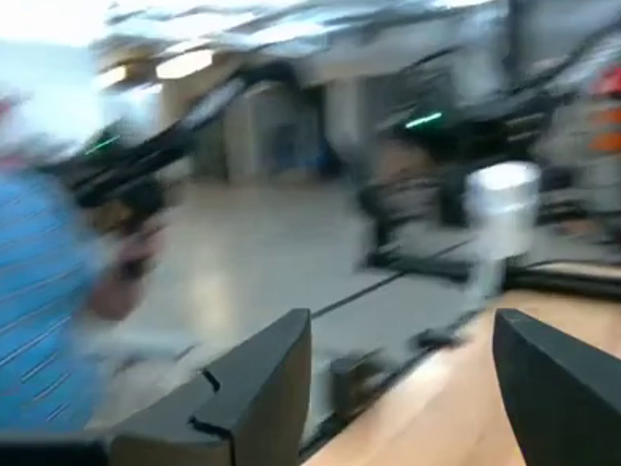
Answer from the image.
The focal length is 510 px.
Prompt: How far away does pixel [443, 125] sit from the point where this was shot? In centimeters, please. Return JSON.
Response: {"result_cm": 54.1}

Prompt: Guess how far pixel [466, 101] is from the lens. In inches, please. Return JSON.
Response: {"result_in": 20.8}

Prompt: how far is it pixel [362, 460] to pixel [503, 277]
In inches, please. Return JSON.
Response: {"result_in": 18.2}

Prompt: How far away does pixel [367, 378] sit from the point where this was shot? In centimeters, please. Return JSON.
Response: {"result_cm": 47.8}

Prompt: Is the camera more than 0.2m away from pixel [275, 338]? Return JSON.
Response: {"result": false}

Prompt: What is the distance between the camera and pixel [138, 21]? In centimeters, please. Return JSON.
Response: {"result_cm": 475.0}

